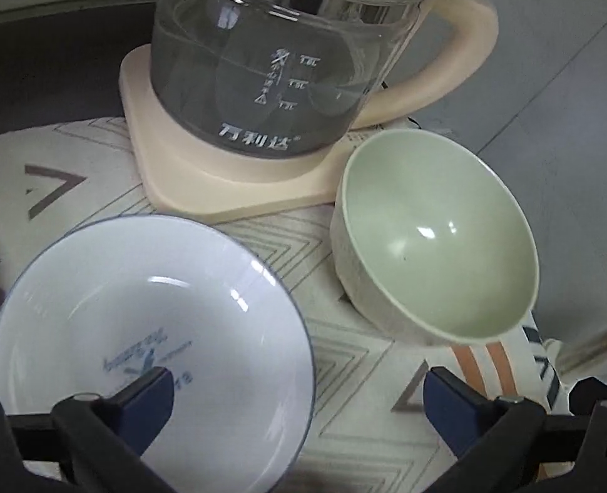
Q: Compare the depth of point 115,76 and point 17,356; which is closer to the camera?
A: point 17,356
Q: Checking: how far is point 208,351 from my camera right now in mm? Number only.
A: 262
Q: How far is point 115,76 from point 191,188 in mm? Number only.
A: 129
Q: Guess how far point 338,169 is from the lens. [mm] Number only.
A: 334
